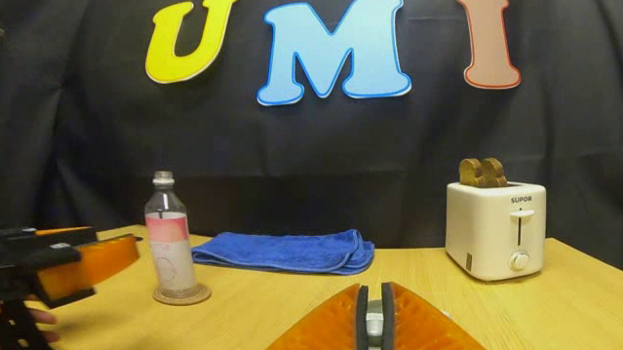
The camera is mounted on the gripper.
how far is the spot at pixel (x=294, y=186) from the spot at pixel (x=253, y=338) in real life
about 43.0 centimetres

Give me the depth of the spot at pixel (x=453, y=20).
about 59.5 centimetres

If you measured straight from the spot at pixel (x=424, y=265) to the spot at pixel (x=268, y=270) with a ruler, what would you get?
about 28.4 centimetres

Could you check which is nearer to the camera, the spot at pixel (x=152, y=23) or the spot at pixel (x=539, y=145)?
the spot at pixel (x=539, y=145)

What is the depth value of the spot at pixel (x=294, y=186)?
about 69.0 centimetres

